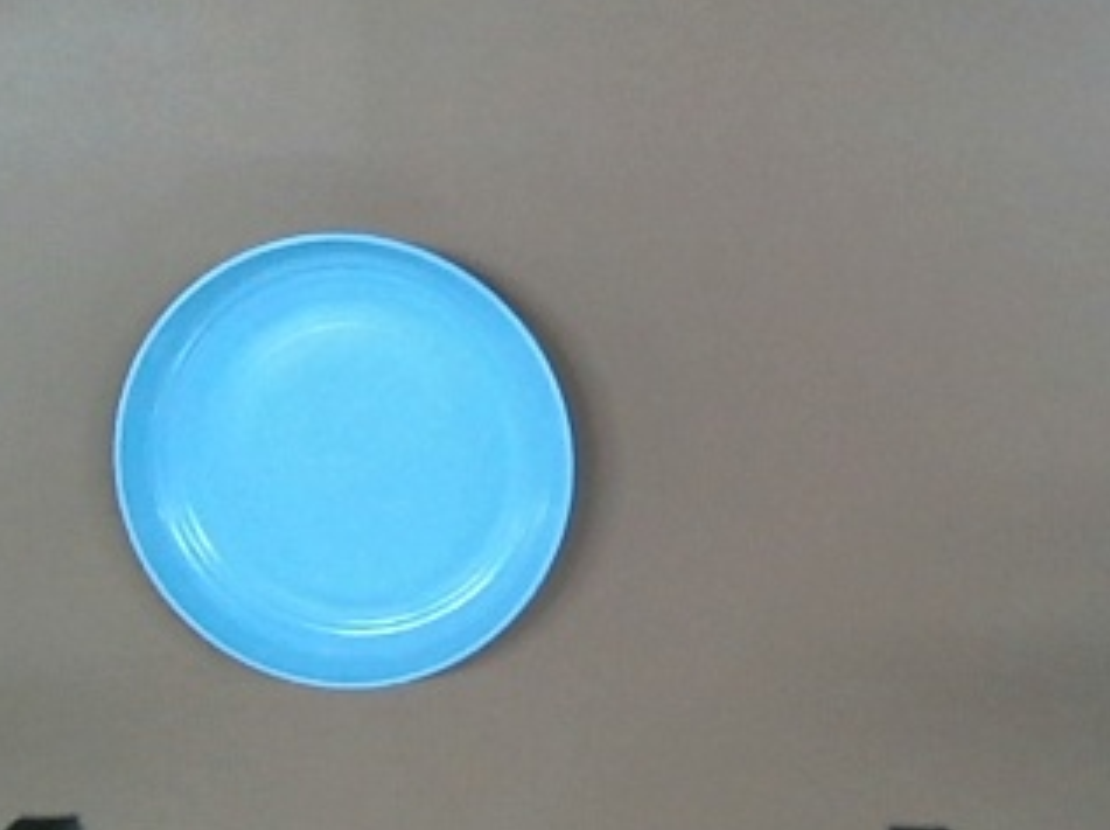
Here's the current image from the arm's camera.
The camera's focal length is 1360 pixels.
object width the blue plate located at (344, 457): 20.2 cm
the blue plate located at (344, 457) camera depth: 60.0 cm
